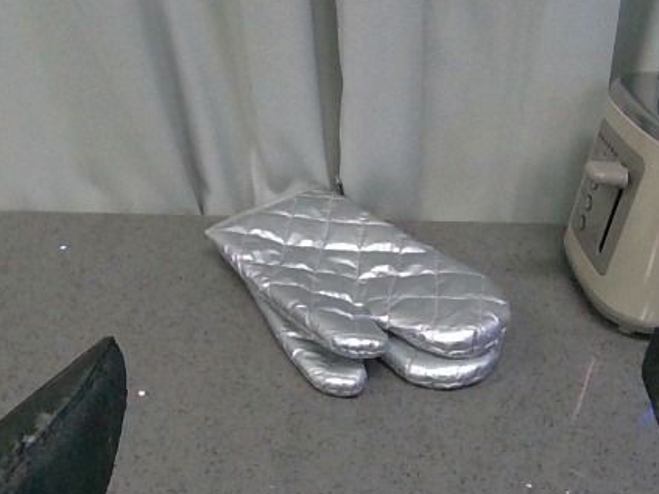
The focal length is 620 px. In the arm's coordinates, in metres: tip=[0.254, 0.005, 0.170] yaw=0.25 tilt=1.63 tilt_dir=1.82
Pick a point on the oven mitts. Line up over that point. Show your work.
Oven mitts: pixel (368, 290)
Where the gripper would land: below the picture
Offset right in the picture ≈ 0.040 m
Offset up in the picture ≈ 0.371 m
Picture right, in the arm's axes = (cos(yaw), sin(yaw)) = (cos(0.25), sin(0.25)) = (0.969, 0.247)
Picture up, in the arm's axes = (-sin(yaw), cos(yaw)) = (-0.247, 0.969)
Move = offset right × picture right + offset up × picture up = 0.040 × (0.969, 0.247) + 0.371 × (-0.247, 0.969) = (-0.053, 0.369) m
New position = tip + move = (0.254, 0.005) + (-0.053, 0.369) = (0.201, 0.374) m
Length of the move = √((-0.053)² + 0.369²) = 0.373 m
Lined up before the move (within 0.02 m)? 0.373 ≥ 0.02, so no
